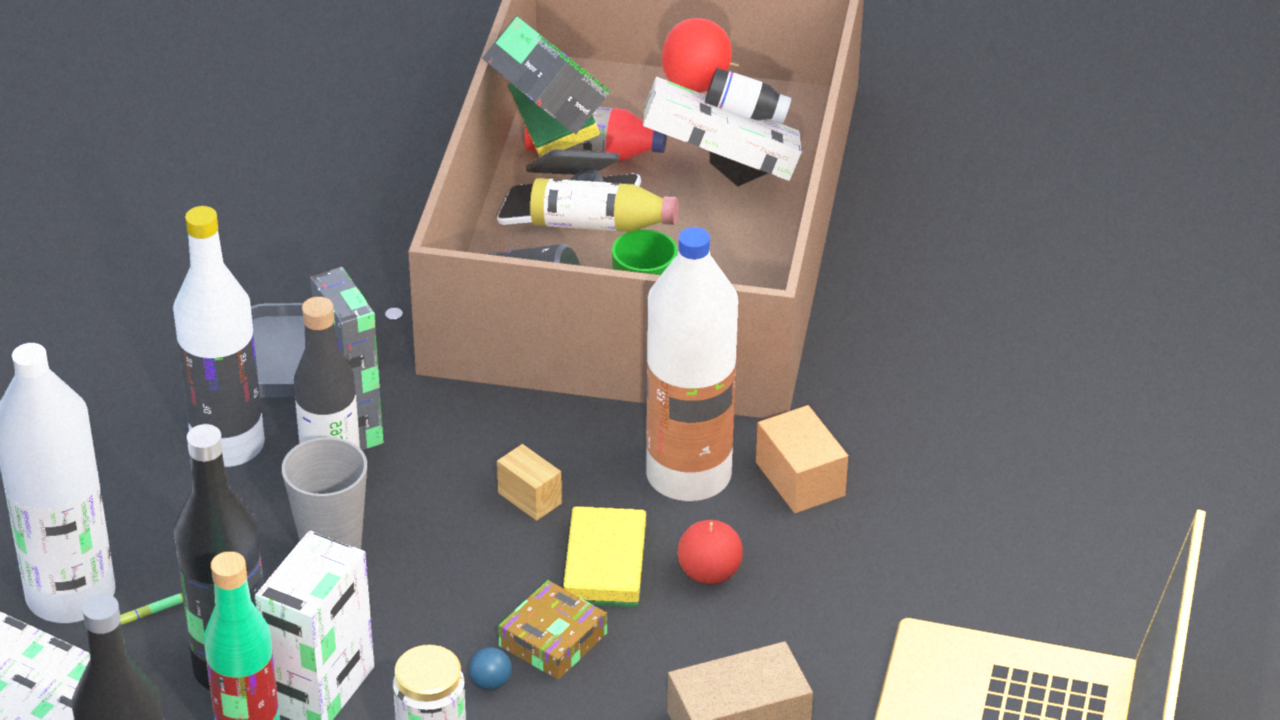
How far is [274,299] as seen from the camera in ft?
10.699

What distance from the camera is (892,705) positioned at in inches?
110.55

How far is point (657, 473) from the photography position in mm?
3024

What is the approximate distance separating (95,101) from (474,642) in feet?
3.267

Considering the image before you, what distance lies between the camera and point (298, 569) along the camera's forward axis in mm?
2733

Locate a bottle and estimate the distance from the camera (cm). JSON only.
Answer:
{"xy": [598, 206], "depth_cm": 317.6}

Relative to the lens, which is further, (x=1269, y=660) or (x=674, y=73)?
(x=674, y=73)

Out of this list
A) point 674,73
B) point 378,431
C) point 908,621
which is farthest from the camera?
point 674,73

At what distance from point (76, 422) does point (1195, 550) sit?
1.032 metres

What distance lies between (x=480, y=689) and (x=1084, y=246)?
933 millimetres

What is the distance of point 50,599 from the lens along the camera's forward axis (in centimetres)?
287.7

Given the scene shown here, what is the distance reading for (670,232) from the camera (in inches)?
131.78

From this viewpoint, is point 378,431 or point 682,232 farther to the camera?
point 378,431

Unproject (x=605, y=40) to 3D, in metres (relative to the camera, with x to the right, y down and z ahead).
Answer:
(-0.041, -0.384, 3.571)

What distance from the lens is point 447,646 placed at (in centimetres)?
287.7

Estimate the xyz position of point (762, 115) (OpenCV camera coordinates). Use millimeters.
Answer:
(137, -273, 3317)

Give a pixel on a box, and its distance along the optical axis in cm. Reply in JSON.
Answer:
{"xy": [722, 129], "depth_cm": 328.9}

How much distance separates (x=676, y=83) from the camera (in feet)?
11.020

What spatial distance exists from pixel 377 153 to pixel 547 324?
18.45 inches
